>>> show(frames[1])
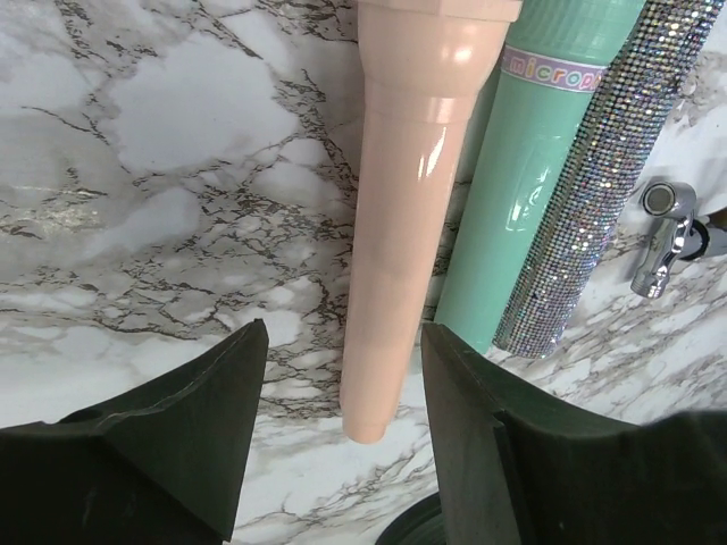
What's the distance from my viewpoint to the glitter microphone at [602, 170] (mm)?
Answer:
182
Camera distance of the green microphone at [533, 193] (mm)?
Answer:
176
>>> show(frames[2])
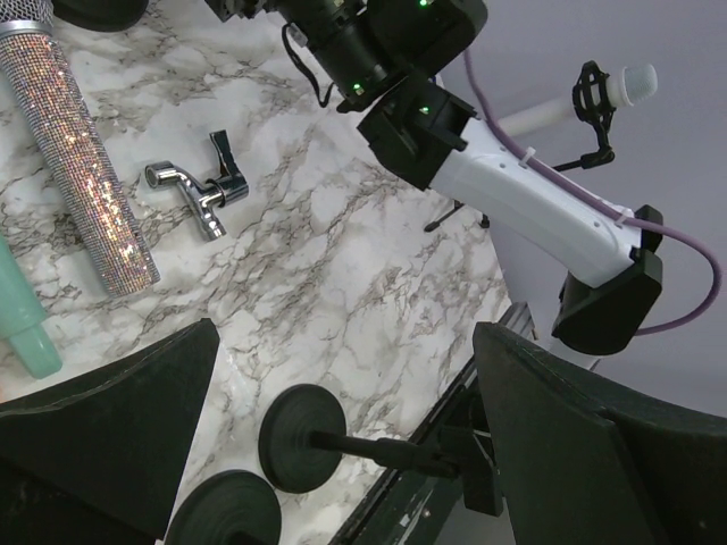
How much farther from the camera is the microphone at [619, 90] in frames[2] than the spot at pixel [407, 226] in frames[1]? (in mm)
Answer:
413
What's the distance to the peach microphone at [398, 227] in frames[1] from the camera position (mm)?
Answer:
162
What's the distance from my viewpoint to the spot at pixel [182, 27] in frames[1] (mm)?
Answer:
129
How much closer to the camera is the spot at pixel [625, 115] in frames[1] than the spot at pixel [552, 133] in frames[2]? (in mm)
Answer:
595
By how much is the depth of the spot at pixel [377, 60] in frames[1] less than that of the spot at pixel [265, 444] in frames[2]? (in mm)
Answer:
297
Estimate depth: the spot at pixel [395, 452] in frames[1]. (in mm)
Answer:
303
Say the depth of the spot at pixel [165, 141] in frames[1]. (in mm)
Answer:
143
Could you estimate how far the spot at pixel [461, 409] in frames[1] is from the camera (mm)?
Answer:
91
